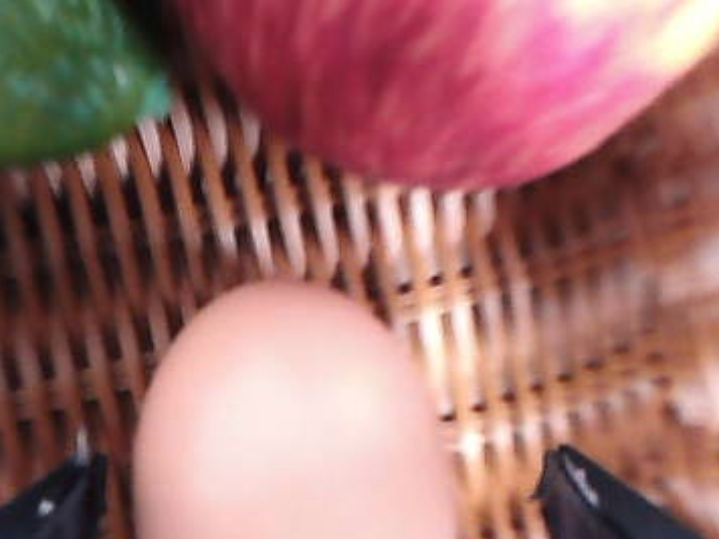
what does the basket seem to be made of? Woven wicker or rattan
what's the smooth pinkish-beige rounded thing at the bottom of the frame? It looks like an egg.
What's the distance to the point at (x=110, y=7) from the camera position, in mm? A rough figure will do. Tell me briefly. Around 107 millimeters.
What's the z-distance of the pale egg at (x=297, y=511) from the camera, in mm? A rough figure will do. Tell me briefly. Its depth is about 111 millimeters.
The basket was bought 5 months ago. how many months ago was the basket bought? The basket was bought 5 months ago.
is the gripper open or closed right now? The gripper is open.
